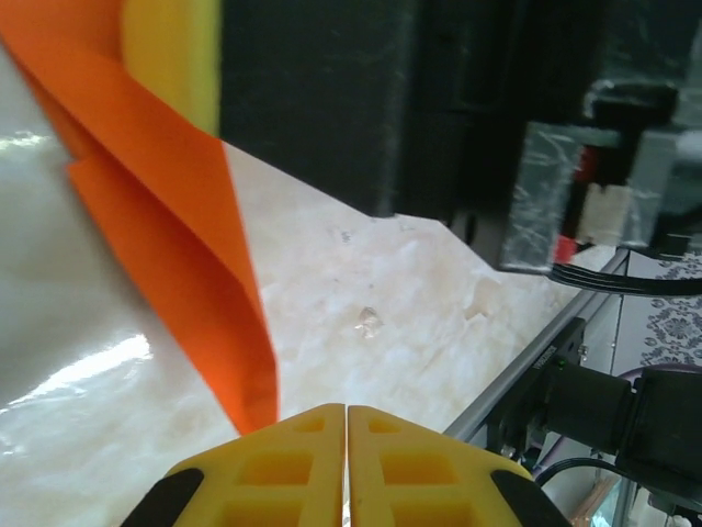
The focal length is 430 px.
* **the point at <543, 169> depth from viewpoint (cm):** 6.2
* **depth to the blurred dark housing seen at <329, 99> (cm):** 6.9
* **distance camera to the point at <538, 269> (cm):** 6.4
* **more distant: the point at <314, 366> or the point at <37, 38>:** point at <314, 366>
